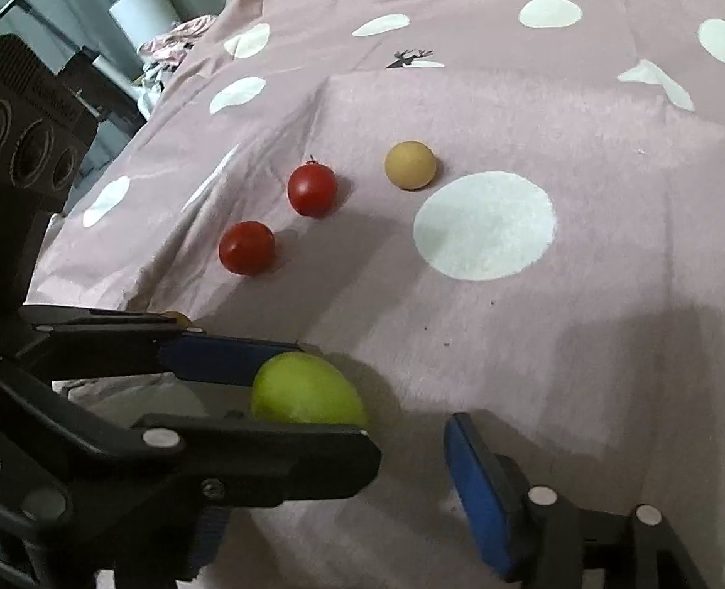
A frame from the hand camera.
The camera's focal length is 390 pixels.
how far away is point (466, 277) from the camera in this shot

161 millimeters

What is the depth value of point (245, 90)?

371 millimeters

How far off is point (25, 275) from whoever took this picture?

98 millimeters

